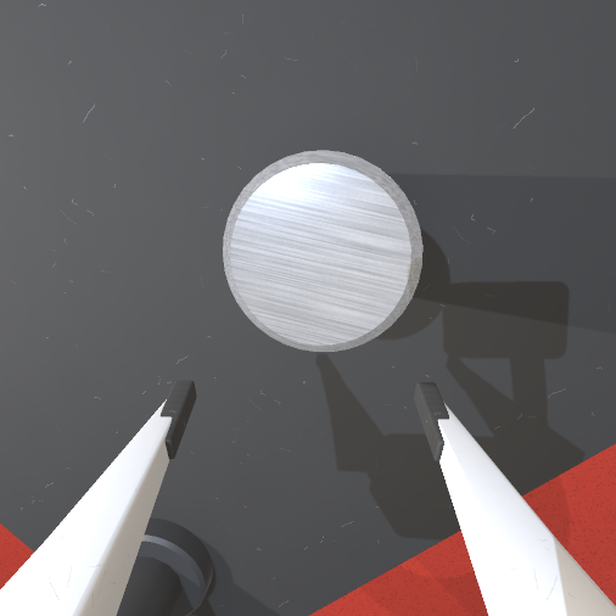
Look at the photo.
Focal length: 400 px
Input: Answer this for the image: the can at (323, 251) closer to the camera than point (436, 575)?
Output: Yes
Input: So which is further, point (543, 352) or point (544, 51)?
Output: Point (543, 352)
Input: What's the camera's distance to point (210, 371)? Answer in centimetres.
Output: 28.2 cm
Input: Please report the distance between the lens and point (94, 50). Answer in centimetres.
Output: 23.7 cm
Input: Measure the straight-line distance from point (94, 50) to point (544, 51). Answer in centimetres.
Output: 24.8 cm
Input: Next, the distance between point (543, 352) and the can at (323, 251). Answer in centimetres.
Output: 19.1 cm
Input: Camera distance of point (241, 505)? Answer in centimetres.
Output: 31.0 cm
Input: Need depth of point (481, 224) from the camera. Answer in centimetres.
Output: 23.2 cm
